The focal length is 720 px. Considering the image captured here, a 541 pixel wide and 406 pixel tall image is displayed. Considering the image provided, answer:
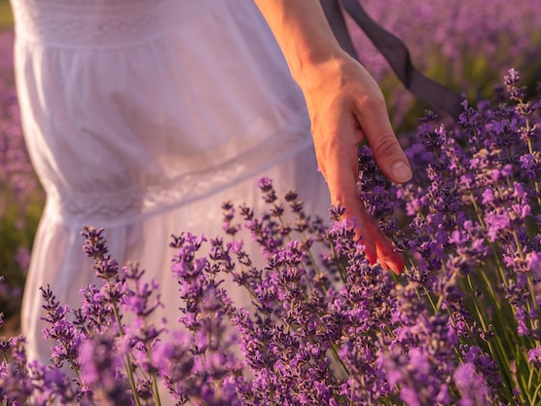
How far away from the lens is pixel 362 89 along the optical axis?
152 centimetres

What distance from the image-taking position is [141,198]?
8.48 feet

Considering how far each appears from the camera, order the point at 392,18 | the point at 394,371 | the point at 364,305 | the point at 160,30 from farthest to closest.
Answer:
1. the point at 392,18
2. the point at 160,30
3. the point at 364,305
4. the point at 394,371

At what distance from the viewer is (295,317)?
1.38m

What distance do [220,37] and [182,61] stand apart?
16 centimetres

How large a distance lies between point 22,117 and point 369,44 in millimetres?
4365

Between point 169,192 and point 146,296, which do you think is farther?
point 169,192

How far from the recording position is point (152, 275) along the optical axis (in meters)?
2.62

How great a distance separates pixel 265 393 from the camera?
132 cm

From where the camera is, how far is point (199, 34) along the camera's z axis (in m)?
2.48

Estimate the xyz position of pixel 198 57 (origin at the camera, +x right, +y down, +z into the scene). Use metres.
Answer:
(-0.24, -0.50, 2.48)

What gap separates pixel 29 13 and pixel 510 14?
5.15 m

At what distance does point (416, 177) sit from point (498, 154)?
0.64 meters

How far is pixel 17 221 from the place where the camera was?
481cm

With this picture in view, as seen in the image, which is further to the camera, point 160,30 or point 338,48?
point 160,30

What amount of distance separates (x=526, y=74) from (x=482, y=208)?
378 cm

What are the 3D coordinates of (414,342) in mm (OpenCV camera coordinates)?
(210, 202, 1050)

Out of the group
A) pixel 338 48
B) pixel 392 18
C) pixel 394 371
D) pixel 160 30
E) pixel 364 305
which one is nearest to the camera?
pixel 394 371

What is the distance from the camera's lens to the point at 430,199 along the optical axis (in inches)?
58.9

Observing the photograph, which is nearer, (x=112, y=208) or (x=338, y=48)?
(x=338, y=48)

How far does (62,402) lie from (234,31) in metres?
1.75

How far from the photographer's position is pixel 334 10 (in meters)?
2.16

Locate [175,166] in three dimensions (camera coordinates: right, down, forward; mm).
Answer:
(-338, -132, 2577)
